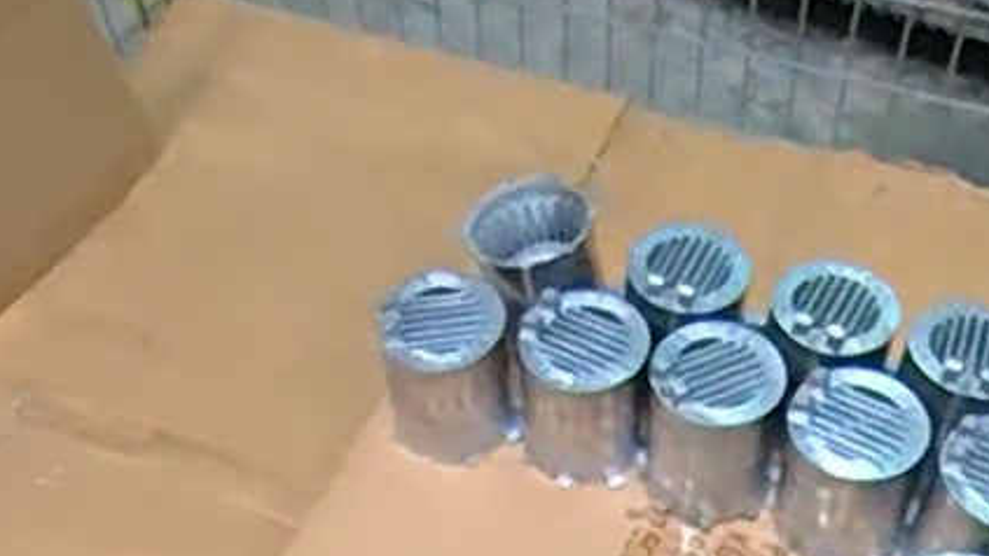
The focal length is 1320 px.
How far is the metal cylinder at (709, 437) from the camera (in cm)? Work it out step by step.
Edge pixels: (715, 320), (715, 525)
Physical span ≈ 14.2 cm
Apparent span = 525 - 320 = 205 px
Distance = focal length × physical span / apparent span = 1320 × 14.2 / 205 = 91.4 cm
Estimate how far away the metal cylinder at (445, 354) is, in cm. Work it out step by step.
Edge pixels: (439, 269), (452, 464)
Physical span ≈ 14.2 cm
Apparent span = √((452 - 439)² + (464 - 269)²) = 195 px
Distance = focal length × physical span / apparent span = 1320 × 14.2 / 195 = 96.1 cm
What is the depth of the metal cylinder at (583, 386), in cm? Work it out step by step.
Edge pixels: (583, 289), (583, 484)
Physical span ≈ 14.0 cm
Apparent span = 484 - 289 = 195 px
Distance = focal length × physical span / apparent span = 1320 × 14.0 / 195 = 94.8 cm
